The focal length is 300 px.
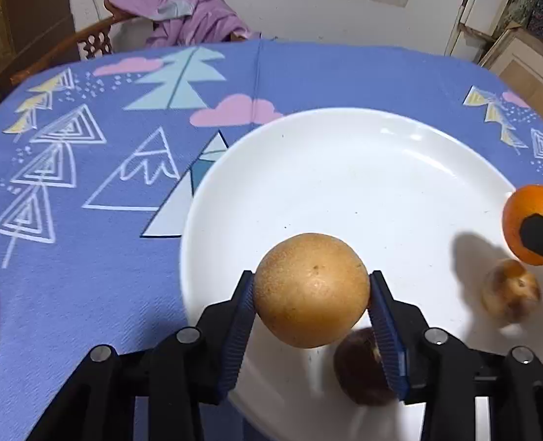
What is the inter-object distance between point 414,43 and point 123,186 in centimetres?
137.1

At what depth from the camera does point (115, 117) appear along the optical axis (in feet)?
0.853

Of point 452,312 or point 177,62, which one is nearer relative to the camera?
point 452,312

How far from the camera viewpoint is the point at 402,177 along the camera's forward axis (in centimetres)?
22.4

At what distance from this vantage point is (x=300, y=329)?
102 millimetres

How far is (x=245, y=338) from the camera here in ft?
0.325

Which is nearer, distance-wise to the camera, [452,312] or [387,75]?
[452,312]

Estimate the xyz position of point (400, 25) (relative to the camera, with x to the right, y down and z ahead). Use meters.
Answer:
(0.527, -0.836, 1.008)

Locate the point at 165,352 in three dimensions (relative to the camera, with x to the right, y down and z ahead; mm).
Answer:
(-30, 36, 74)

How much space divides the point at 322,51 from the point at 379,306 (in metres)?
0.364

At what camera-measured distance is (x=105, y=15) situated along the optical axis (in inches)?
33.88

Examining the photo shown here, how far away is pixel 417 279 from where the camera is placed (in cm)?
17.5

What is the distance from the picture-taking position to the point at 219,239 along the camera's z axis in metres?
0.166

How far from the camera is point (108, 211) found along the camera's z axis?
0.199m

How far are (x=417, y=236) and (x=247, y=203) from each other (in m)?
0.119

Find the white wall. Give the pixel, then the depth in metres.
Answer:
(340, 10), 0.966 metres

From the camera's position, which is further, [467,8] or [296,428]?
[467,8]

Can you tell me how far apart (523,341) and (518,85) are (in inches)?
50.52
